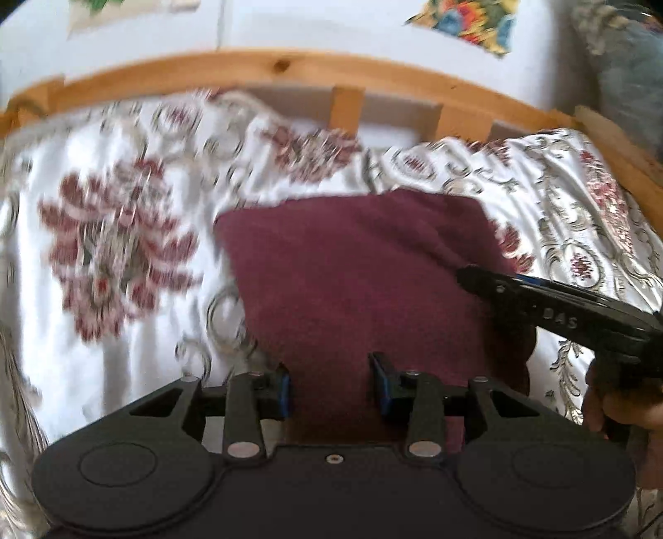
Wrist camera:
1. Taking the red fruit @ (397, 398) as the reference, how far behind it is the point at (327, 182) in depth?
I don't see any red fruit in this image.
